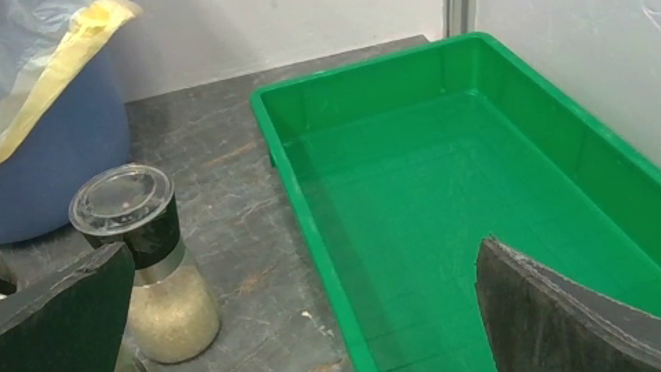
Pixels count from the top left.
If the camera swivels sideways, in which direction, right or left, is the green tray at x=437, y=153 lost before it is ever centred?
left
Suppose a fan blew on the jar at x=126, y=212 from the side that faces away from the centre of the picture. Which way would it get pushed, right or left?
right
